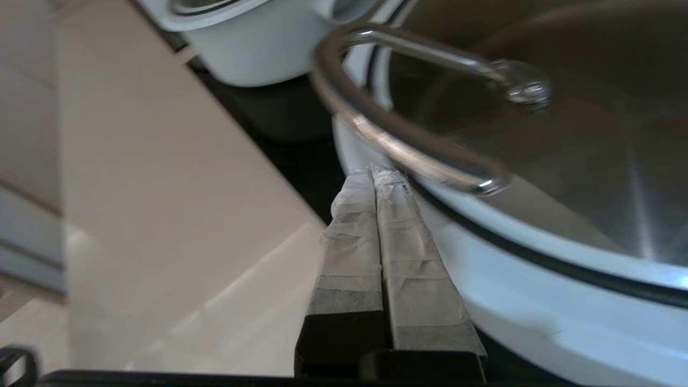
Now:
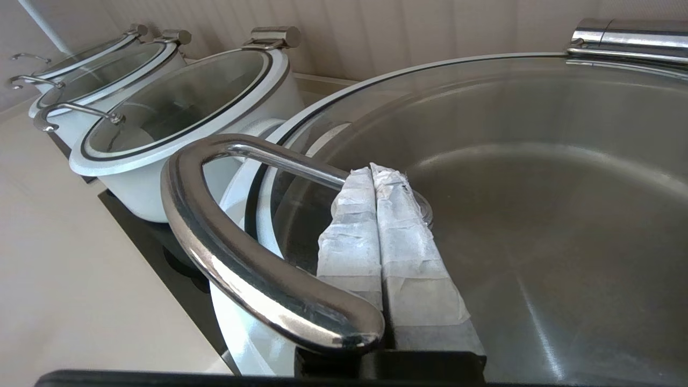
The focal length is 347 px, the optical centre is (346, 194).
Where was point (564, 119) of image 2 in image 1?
out of view
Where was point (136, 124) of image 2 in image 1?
out of view
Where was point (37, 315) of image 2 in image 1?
[149, 161]
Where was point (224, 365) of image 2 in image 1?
[308, 207]
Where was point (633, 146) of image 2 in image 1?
out of view
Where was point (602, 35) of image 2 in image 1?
out of view
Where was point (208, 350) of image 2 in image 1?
[293, 195]
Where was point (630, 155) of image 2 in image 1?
out of view
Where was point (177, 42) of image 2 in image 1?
out of view
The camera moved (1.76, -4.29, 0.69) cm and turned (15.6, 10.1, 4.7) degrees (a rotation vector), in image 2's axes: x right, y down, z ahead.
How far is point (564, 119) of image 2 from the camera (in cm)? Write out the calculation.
Same point in image 1: out of view, so can't triangulate
Depth by eye ≈ 27.7 cm
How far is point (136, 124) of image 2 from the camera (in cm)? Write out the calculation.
Same point in image 1: out of view, so can't triangulate
Depth by eye ≈ 50.2 cm
